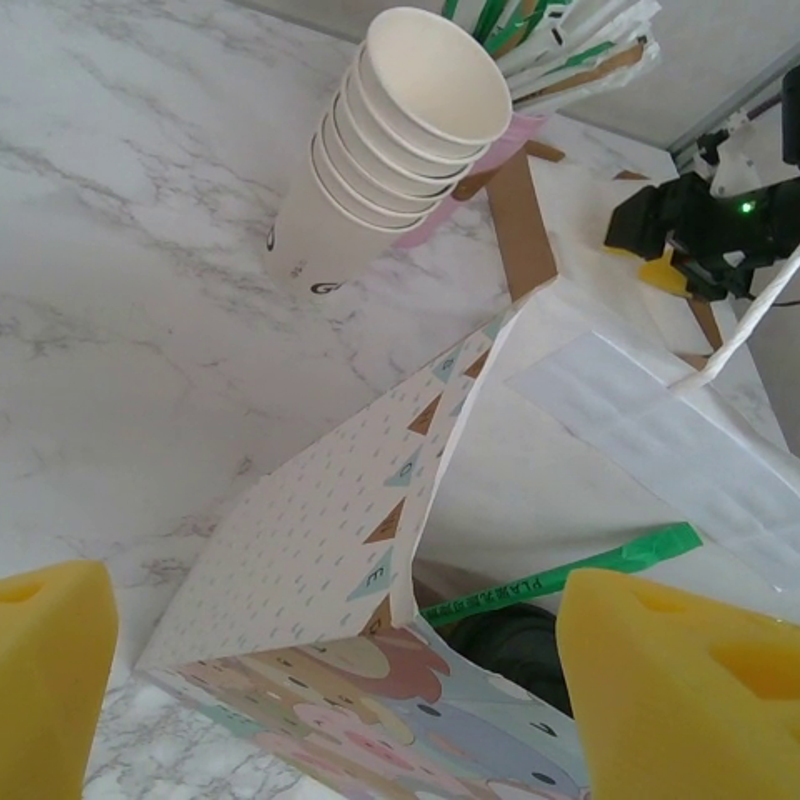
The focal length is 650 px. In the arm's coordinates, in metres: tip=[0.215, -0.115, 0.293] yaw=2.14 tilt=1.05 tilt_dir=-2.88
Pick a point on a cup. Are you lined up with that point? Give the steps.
Cup: pixel (432, 84)
Going straight down, the gripper lands at: (75, 679)
Error right in the picture ≈ 0.109 m
Error up in the picture ≈ 0.301 m
Picture right, in the arm's axes = (cos(yaw), sin(yaw)) = (cos(2.14), sin(2.14)) = (-0.539, 0.842)
Picture up, in the arm's axes = (-sin(yaw), cos(yaw)) = (-0.842, -0.539)
Move = error right × picture right + error up × picture up = 0.109 × (-0.539, 0.842) + 0.301 × (-0.842, -0.539) = (-0.312, -0.070) m
Target = tip + move = (0.215, -0.115) + (-0.312, -0.070) = (-0.097, -0.185) m
Distance to move = √((-0.312)² + (-0.070)²) = 0.320 m
Lined up (within 0.02 m)? 0.320 ≥ 0.02, so no
